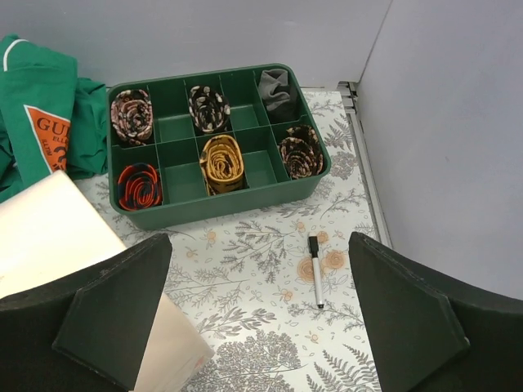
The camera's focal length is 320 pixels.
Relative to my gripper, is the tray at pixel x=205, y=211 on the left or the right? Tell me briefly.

Left!

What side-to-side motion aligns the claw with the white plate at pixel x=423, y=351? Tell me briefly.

I can't see the white plate here.

